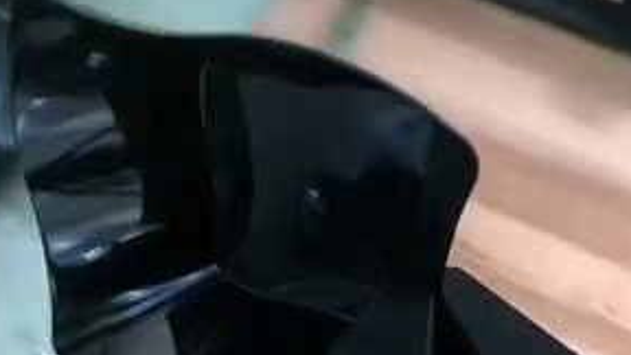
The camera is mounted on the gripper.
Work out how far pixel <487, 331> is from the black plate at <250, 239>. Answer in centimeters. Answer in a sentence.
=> The estimated distance from the black plate at <250, 239> to pixel <487, 331> is 7.0 centimeters.
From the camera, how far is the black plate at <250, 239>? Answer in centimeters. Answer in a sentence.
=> From the viewpoint of this photo, the black plate at <250, 239> is 14.2 centimeters away.
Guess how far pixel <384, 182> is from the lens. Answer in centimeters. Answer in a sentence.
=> Pixel <384, 182> is at a depth of 13.0 centimeters.
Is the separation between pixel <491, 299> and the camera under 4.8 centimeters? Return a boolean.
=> False
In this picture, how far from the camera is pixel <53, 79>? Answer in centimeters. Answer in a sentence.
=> The depth of pixel <53, 79> is 14.6 centimeters.
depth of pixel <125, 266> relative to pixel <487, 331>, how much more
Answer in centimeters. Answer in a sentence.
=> The difference in camera distance, pixel <125, 266> minus pixel <487, 331>, is 6.7 centimeters.
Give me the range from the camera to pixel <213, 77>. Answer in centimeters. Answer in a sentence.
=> The camera's distance to pixel <213, 77> comes out to 13.9 centimeters.
